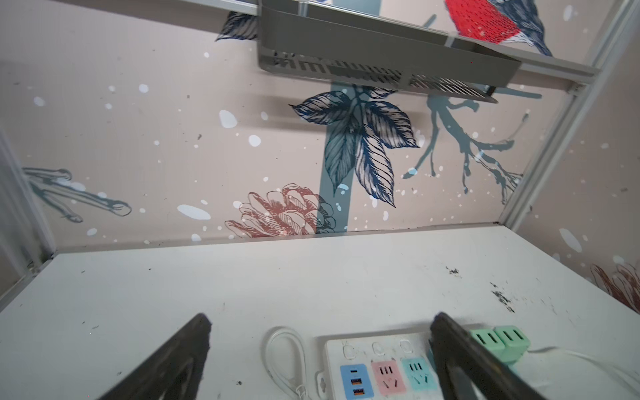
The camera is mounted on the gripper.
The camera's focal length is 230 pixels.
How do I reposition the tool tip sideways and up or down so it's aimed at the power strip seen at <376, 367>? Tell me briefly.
The offset is 7.7 centimetres right and 22.6 centimetres down.
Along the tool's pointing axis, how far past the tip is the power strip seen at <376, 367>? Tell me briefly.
Still 10.3 centimetres.
